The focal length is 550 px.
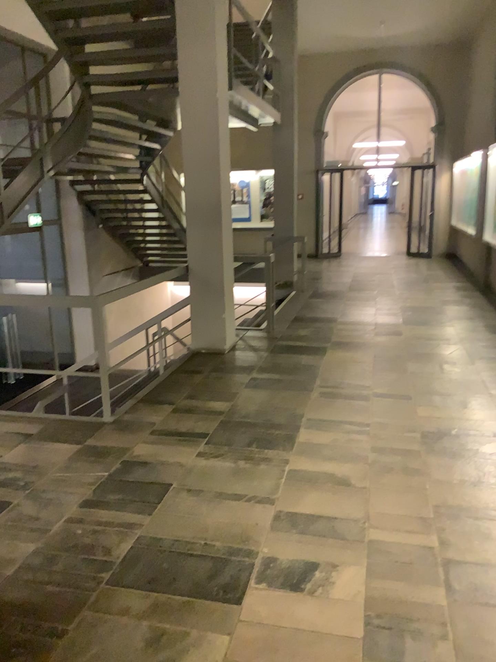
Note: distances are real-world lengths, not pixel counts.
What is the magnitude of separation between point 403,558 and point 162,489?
50.6 inches

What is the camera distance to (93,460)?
3.31 metres

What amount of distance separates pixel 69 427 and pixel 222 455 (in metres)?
1.16

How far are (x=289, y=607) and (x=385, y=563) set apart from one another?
1.64 feet

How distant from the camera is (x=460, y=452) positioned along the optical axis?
3.31m

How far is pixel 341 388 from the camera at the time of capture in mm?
4398

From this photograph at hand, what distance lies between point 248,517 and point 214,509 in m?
0.18

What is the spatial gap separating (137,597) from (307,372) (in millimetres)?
2840

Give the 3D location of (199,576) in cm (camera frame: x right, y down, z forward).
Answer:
(-20, 104, 225)

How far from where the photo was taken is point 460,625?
1.98 metres

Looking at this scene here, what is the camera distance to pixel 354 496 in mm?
2857

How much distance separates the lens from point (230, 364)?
4.93 metres

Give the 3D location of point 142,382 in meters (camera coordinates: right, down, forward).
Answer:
(-0.88, 0.50, 4.61)

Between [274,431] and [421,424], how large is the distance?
3.31 ft

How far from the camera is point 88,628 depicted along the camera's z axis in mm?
2006

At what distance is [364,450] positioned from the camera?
3385 millimetres

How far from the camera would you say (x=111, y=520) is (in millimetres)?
2668

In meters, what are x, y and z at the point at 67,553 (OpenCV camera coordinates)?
(-0.79, 1.01, 2.41)
